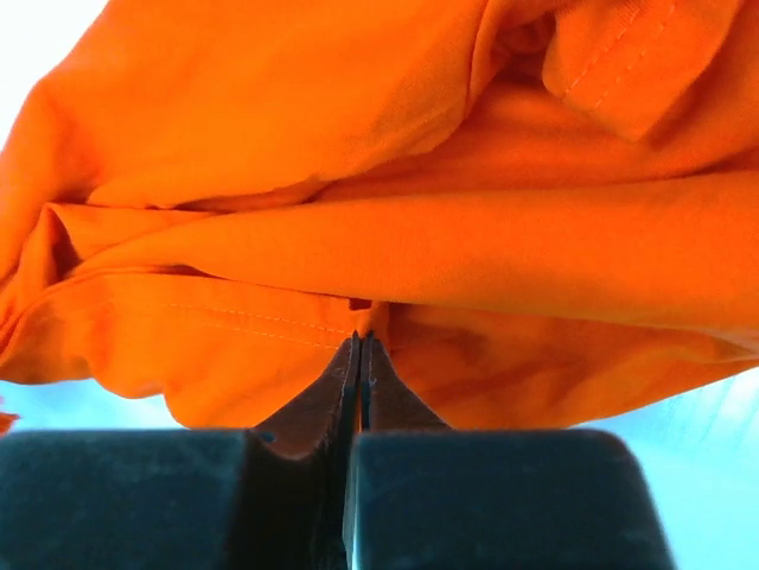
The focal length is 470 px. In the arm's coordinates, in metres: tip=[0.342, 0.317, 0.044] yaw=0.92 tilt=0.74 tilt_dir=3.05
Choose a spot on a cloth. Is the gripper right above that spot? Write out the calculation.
Cloth: pixel (506, 187)
Spot straight below the gripper: (363, 349)
Gap right in the image: about 0.037 m
Gap up in the image: about 0.050 m
Image right, in the arm's axes = (cos(yaw), sin(yaw)) = (cos(0.92), sin(0.92)) = (0.606, 0.796)
Image up, in the arm's axes = (-sin(yaw), cos(yaw)) = (-0.796, 0.606)
Move = gap right * image right + gap up * image up = 0.037 * (0.606, 0.796) + 0.050 * (-0.796, 0.606) = (-0.017, 0.060) m
Goal = tip + move = (0.342, 0.317) + (-0.017, 0.060) = (0.325, 0.377) m
Length of the move = sqrt((-0.017)^2 + 0.060^2) = 0.062 m
Lined up (within 0.02 m)? 0.062 >= 0.02, so no
